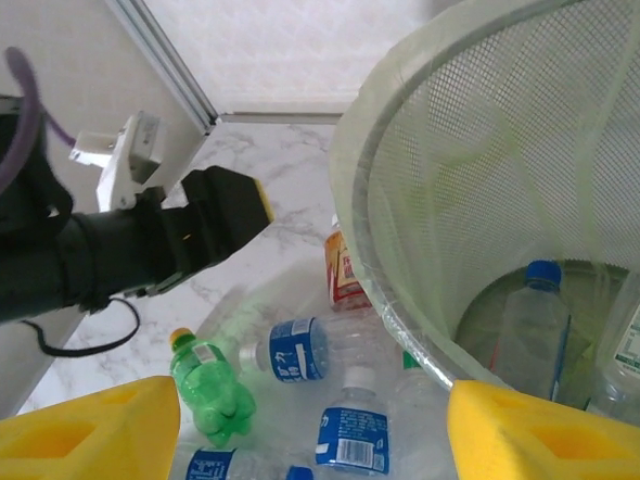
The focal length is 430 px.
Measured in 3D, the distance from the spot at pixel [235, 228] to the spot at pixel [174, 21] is 0.586 metres.
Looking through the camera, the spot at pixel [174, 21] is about 0.705 metres away.
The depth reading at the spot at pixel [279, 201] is 0.645 metres.
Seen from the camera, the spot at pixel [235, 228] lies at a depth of 0.284 metres.
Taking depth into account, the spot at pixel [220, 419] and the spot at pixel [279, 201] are 0.325 metres apart.
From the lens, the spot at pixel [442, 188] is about 0.308 metres away.
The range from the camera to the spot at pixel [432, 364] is 0.157 metres.
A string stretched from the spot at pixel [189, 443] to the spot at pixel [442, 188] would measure 0.373 metres.
